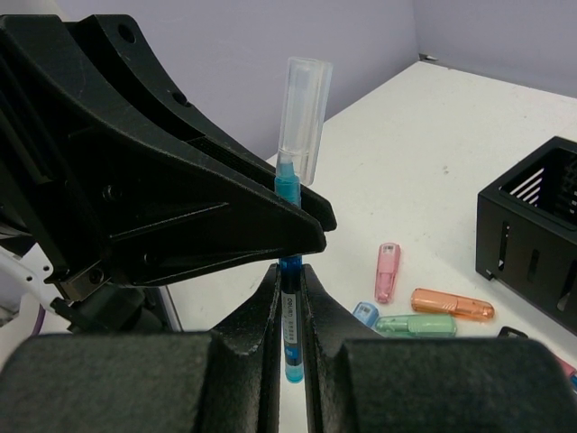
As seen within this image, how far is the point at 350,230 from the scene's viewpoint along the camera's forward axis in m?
0.530

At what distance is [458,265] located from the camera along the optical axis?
431mm

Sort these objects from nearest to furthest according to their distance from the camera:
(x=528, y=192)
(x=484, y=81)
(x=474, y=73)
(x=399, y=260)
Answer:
(x=528, y=192) < (x=399, y=260) < (x=484, y=81) < (x=474, y=73)

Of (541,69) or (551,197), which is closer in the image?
(551,197)

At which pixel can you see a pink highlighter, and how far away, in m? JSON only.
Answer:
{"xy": [388, 271], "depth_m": 0.446}

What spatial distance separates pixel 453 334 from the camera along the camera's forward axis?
0.374 m

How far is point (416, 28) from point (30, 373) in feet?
3.125

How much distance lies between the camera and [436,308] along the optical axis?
15.49 inches

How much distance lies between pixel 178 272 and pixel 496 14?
0.748 metres

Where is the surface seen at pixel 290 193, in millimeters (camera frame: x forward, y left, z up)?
(128, 2, 10)

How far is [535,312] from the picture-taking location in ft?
1.202

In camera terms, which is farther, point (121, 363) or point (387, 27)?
point (387, 27)

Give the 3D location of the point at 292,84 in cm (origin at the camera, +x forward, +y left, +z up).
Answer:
(11.0, 0.1, 4.3)

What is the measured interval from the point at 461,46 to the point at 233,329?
0.840 meters

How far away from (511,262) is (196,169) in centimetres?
34.1

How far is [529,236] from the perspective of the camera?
305 millimetres

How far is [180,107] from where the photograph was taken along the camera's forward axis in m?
0.142

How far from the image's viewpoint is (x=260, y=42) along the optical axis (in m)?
0.657
